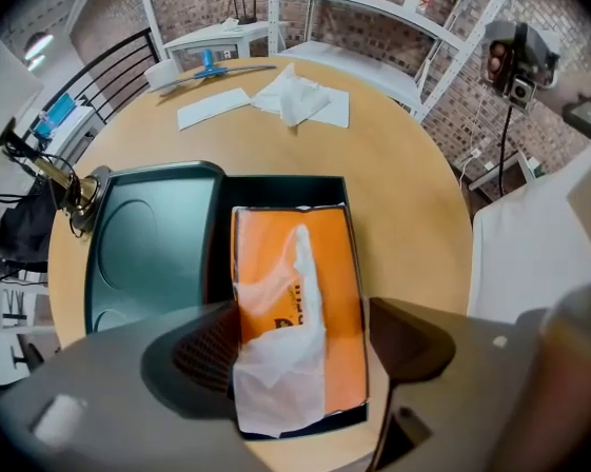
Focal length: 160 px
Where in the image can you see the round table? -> (413, 220)
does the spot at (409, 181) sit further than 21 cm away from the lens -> yes
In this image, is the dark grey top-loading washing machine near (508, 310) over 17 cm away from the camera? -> no dark grey top-loading washing machine visible
